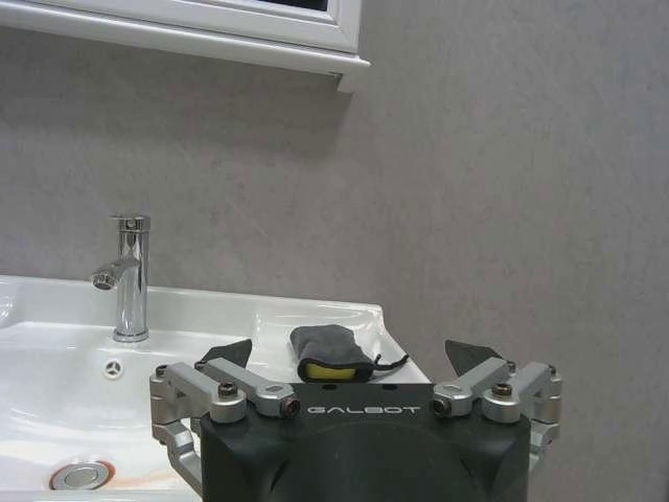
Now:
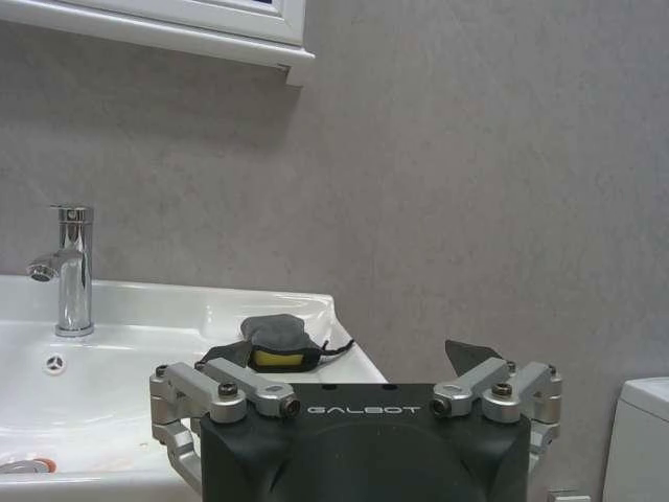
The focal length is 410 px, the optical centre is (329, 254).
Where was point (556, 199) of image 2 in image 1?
[619, 207]
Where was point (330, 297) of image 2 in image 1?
[379, 307]
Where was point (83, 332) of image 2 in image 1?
[138, 337]
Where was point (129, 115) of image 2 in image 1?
[183, 125]
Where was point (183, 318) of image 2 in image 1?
[233, 325]
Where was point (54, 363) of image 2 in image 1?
[113, 368]
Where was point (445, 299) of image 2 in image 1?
[497, 311]
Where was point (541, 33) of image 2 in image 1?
[607, 31]
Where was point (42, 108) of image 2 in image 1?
[103, 119]
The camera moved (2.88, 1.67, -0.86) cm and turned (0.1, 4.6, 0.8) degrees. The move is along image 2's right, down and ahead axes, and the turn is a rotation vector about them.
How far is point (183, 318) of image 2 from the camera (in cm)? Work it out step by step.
In image 1: (233, 325)
Lens distortion: small
Corrected for the turn = (233, 325) rotated by (-0.1, -4.6, -0.8) degrees = (199, 329)
Parallax in x = 199 − 183 = 16 px
Pixels from centre = 199 − 329 = -130 px
Depth = (focal length × move right − pixels from centre × move ahead) / parallax = (410 × 2.88 − (-130) × (-0.86)) / 16 = (1180.8 − 111.8) / 16 = 1069 / 16 = 66.8 cm
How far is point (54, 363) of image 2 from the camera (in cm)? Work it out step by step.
In image 1: (113, 368)
Lens distortion: small
Corrected for the turn = (113, 368) rotated by (-0.1, -4.6, -0.8) degrees = (71, 378)
Parallax in x = 71 − 54 = 17 px
Pixels from centre = 71 − 329 = -258 px
Depth = (focal length × move right − pixels from centre × move ahead) / parallax = (410 × 2.88 − (-258) × (-0.86)) / 17 = (1180.8 − 221.88) / 17 = 958.92 / 17 = 56.4 cm
